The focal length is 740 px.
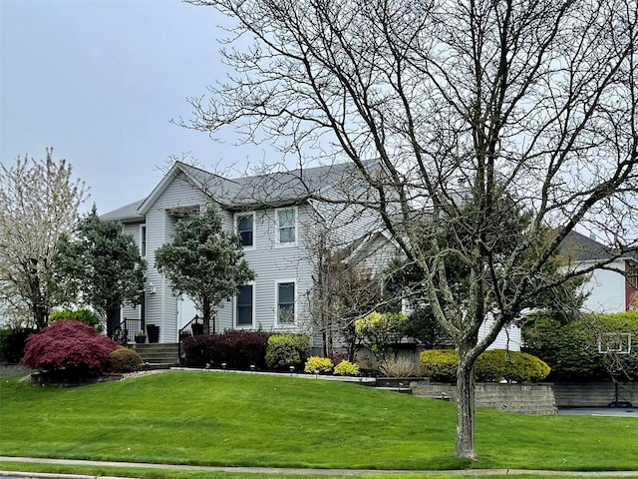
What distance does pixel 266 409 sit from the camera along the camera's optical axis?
1859 centimetres

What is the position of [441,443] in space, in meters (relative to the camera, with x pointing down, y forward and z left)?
(4.21, 15.29, -2.52)

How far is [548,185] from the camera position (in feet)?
36.9

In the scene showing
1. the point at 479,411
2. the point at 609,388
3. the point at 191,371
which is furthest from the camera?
the point at 609,388

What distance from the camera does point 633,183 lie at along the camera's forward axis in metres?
11.1

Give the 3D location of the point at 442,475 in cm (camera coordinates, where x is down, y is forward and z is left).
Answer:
(358, 1123, -187)

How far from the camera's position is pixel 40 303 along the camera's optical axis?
1191 inches

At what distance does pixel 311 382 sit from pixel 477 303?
1051 cm

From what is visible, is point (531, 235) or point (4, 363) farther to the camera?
point (4, 363)

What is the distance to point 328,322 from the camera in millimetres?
18328

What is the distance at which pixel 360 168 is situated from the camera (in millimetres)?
12602

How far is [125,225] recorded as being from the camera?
3441 centimetres

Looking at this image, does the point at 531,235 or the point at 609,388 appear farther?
the point at 609,388

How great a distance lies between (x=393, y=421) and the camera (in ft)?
57.7

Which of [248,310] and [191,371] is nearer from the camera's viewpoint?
[191,371]

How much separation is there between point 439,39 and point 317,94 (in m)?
2.28

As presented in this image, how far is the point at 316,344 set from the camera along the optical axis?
2811 cm

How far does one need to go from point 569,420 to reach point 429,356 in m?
4.47

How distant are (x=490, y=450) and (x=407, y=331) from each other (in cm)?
1025

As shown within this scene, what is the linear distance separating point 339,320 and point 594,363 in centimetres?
1789

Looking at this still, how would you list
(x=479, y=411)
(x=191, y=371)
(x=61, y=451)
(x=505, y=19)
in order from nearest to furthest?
(x=505, y=19)
(x=61, y=451)
(x=479, y=411)
(x=191, y=371)

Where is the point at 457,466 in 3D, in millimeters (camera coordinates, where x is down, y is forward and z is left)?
(3748, 12242, -2282)

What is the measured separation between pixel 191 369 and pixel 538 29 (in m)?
17.6
